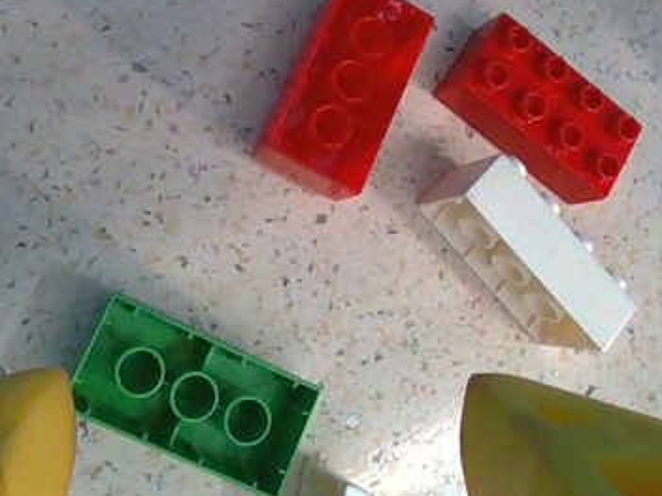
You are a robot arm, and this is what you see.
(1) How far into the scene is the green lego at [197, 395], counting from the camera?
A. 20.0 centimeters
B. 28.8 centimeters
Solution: A
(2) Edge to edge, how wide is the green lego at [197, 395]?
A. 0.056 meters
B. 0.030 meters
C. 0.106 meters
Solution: B
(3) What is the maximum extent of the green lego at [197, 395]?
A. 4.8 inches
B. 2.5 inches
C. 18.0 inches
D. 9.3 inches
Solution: B
